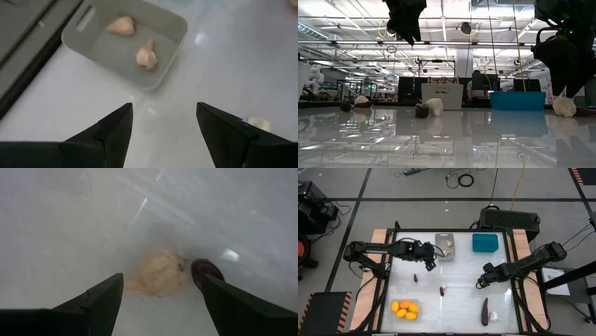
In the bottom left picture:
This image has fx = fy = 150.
[request] How far ahead of your fingertips is the garlic bulb seen at <156, 275>, counting only the way the gripper faces? Answer in a sentence.
[reply] Moving straight along its axis, the tool tip reaches the level of the garlic bulb seen at <156, 275> after 0.3in.
[request] What lateral offset do the fingertips have to make up to be aligned with the garlic bulb seen at <156, 275>? Answer in a sentence.
[reply] The left/right gap between the gripper fingers and the garlic bulb seen at <156, 275> measures 0.2in left.
